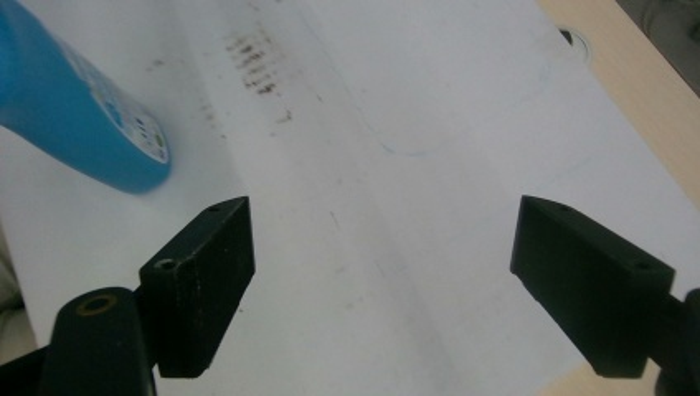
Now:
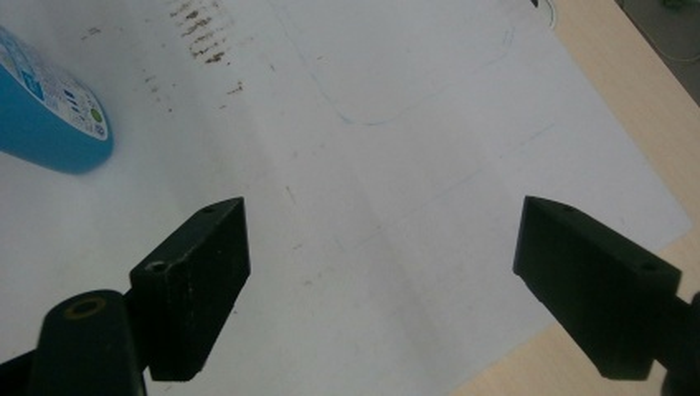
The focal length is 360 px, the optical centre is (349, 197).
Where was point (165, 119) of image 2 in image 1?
[219, 145]
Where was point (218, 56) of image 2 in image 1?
[269, 88]
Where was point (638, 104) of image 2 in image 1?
[676, 140]
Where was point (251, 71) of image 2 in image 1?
[300, 102]
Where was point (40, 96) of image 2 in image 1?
[119, 124]
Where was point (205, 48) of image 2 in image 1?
[257, 80]
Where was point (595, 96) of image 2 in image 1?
[632, 131]
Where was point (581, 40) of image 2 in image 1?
[617, 77]
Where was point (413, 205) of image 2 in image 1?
[452, 233]
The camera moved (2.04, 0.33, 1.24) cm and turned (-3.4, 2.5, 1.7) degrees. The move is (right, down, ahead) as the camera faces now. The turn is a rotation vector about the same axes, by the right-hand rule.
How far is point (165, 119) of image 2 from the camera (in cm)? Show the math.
Match in image 1: (219, 145)
Lens distortion: small
Without the rotation = (219, 145) rotated by (3.4, -2.5, -1.7) degrees = (198, 126)
Disparity in x = 198 - 165 = 33 px
Pixels from centre = 198 - 349 = -151 px
Depth = (focal length * move right - pixels from centre * move ahead) / disparity = (360 * 2.04 - (-151) * 1.24) / 33 = (734.4 - (-187.24)) / 33 = 921.64 / 33 = 27.9 cm
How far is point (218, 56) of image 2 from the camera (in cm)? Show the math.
Match in image 1: (269, 88)
Lens distortion: small
Without the rotation = (269, 88) rotated by (3.4, -2.5, -1.7) degrees = (247, 66)
Disparity in x = 247 - 218 = 29 px
Pixels from centre = 247 - 349 = -102 px
Depth = (focal length * move right - pixels from centre * move ahead) / disparity = (360 * 2.04 - (-102) * 1.24) / 29 = (734.4 - (-126.48)) / 29 = 860.88 / 29 = 29.7 cm
